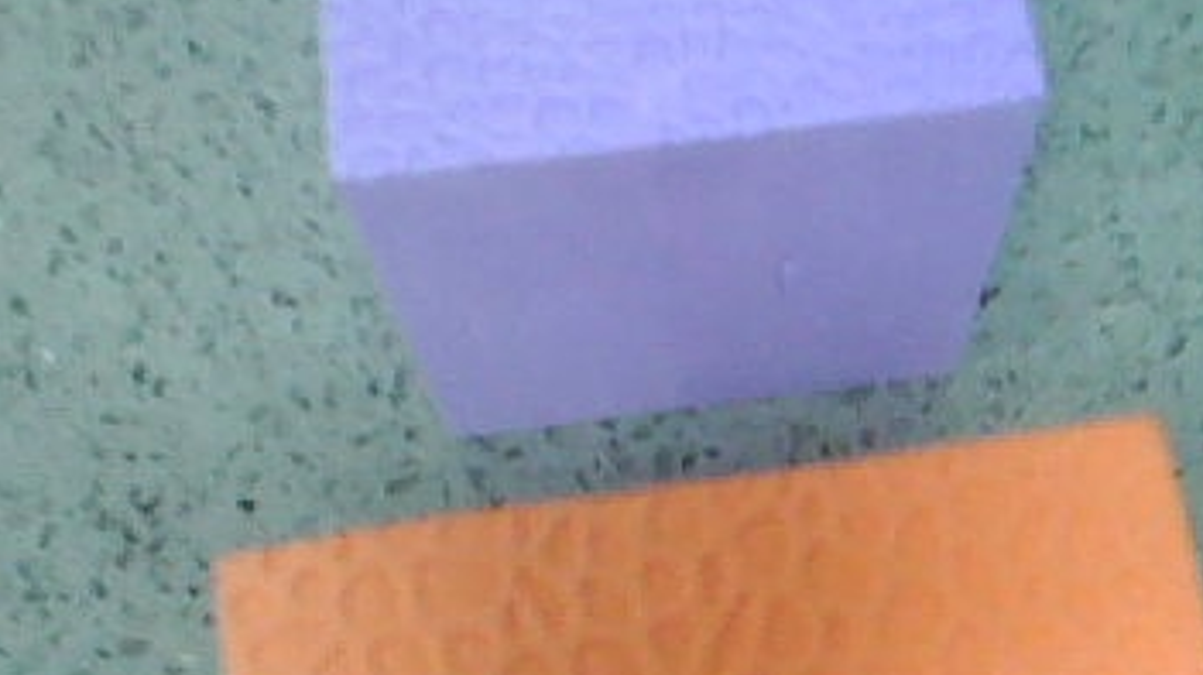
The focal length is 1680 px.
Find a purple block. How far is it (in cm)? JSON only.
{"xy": [683, 56], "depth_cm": 14.1}
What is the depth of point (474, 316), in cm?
16.1
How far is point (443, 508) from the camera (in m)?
0.189
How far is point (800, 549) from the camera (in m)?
0.100
